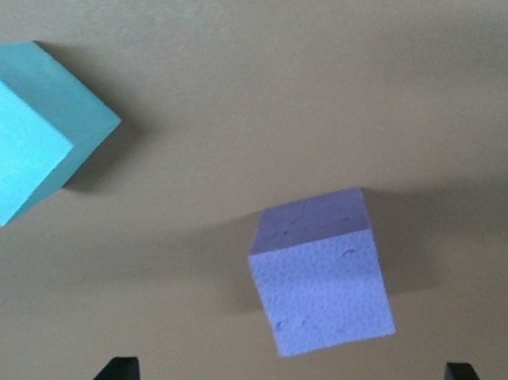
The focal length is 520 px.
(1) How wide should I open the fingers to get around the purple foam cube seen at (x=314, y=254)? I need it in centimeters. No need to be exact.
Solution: Measured across, the purple foam cube seen at (x=314, y=254) comes to 6 centimeters.
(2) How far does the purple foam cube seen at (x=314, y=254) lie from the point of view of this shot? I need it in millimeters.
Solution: The purple foam cube seen at (x=314, y=254) appears at a camera distance of 253 millimeters.
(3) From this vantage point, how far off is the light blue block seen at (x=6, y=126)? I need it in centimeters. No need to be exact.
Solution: The distance from the camera to the light blue block seen at (x=6, y=126) is 23 centimeters.
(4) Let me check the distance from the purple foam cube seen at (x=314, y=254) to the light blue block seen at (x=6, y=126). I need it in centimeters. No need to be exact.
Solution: Going straight from the purple foam cube seen at (x=314, y=254) to the light blue block seen at (x=6, y=126) covers 15 centimeters.
